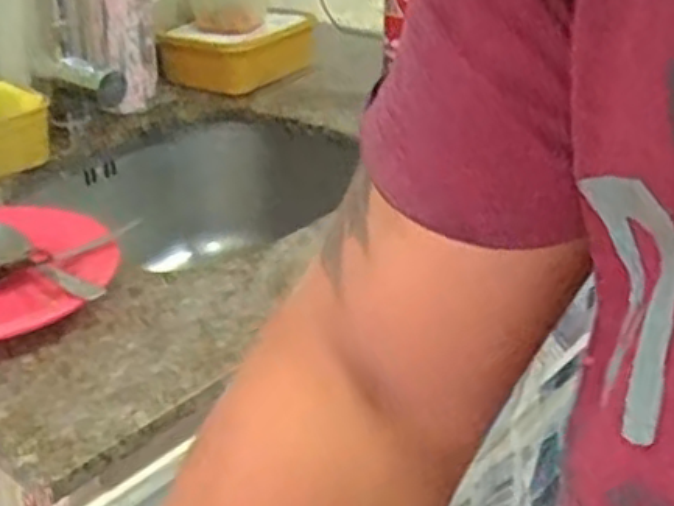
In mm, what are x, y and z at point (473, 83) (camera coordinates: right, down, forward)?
(37, -47, 260)

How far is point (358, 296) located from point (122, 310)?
0.423 m

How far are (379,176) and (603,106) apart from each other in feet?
0.283

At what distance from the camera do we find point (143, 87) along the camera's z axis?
1.108 metres

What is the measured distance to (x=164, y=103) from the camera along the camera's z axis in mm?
1126

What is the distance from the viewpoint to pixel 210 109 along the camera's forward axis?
113.2cm

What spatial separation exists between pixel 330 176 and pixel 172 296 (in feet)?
1.357

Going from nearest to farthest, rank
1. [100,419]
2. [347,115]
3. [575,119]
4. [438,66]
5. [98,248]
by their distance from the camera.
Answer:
[575,119] → [438,66] → [100,419] → [98,248] → [347,115]

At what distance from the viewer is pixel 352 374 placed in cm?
34.8

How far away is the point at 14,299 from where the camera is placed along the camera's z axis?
68.6 cm

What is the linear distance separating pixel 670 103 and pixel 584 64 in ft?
0.086

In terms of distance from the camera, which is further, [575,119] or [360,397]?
[360,397]

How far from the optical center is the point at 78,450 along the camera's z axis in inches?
21.90

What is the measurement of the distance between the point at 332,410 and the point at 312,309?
38mm

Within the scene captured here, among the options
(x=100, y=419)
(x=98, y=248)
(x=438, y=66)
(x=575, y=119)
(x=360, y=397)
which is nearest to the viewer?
(x=575, y=119)

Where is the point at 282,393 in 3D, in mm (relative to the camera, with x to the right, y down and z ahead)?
(-21, 53, 344)

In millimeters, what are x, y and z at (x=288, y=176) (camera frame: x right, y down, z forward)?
(-59, -89, 1060)

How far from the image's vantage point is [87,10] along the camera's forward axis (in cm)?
102.0

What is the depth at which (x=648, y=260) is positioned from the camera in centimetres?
24.7

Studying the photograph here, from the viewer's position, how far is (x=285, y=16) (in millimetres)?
1237

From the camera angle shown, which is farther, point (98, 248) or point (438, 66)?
point (98, 248)

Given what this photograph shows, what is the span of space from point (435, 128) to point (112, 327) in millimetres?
461
